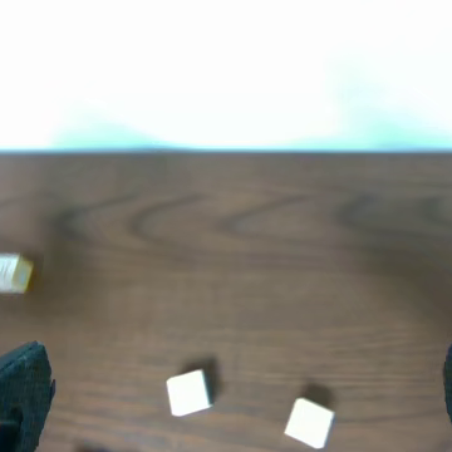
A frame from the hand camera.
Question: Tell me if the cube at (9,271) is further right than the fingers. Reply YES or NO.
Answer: NO

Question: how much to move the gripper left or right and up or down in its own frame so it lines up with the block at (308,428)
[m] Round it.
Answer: 0.05 meters right, 0.22 meters down

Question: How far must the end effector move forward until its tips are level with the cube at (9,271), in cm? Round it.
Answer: about 29 centimeters

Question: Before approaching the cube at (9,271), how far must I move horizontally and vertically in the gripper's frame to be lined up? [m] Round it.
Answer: 0.24 meters left, 0.15 meters down

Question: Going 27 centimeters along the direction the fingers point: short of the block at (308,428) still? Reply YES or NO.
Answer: NO

